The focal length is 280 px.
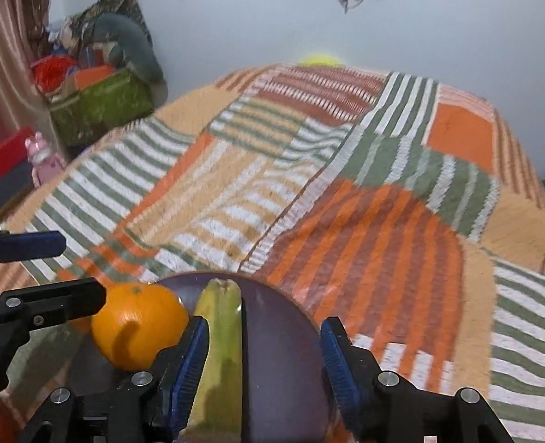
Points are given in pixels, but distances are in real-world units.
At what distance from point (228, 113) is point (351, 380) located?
0.411 meters

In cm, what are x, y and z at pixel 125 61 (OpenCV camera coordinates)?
(-75.2, -87.3, 119.1)

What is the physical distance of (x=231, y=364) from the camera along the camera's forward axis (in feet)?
0.473

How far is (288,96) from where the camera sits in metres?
0.427

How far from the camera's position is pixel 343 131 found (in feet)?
1.228

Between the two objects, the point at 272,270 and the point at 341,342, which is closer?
the point at 341,342

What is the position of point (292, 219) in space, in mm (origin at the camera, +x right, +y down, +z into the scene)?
(19, -2, 272)

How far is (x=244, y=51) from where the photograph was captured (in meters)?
1.162

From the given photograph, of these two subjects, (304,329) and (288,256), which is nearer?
(304,329)

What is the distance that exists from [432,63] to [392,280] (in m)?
1.121

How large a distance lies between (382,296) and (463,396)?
5.84 inches

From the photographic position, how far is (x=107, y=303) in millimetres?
153

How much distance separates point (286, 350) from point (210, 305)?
0.191 feet

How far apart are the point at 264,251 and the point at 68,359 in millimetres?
201

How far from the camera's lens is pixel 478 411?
0.049 m

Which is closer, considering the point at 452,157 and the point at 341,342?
the point at 341,342

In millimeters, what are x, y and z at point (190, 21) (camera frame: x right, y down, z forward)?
(-382, -997, 1105)

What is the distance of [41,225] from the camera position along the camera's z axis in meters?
0.284

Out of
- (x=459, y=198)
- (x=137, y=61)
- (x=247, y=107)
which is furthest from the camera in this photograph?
(x=137, y=61)

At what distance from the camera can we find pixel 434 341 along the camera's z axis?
0.167 metres

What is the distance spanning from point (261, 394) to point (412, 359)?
0.105 m

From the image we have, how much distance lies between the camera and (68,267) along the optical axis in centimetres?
25.0

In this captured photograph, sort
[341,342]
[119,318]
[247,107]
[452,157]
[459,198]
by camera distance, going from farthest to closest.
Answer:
[247,107]
[452,157]
[459,198]
[119,318]
[341,342]
